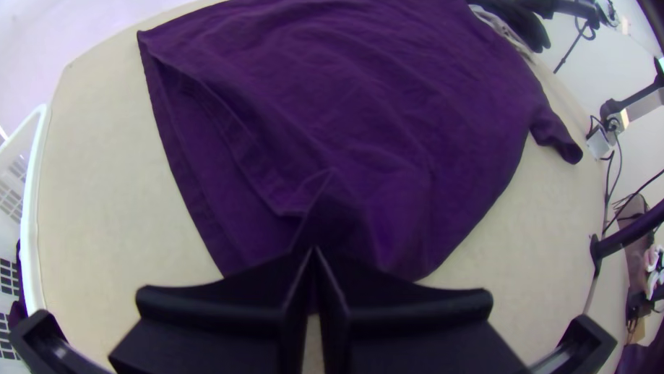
For the spot at (436, 142) versus the spot at (485, 273), the deeper object is the spot at (436, 142).
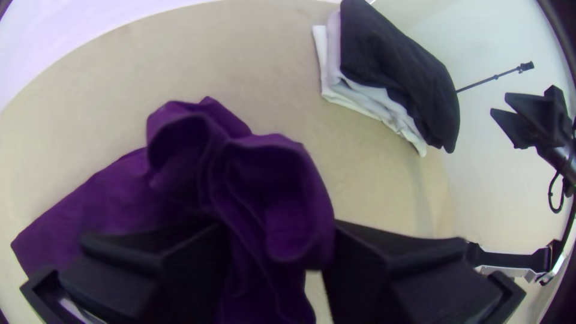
For the spot at (403, 231) versus the spot at (343, 41), the deeper object is the spot at (403, 231).
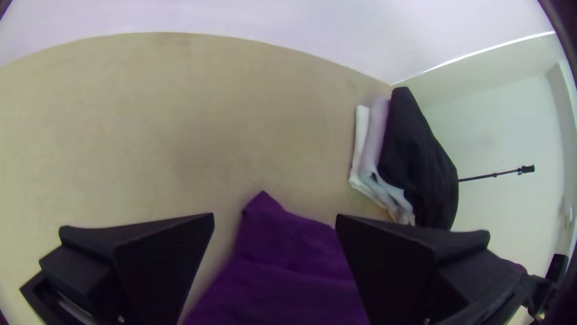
For the spot at (163, 43) versus the spot at (251, 46), the deeper object is the spot at (251, 46).
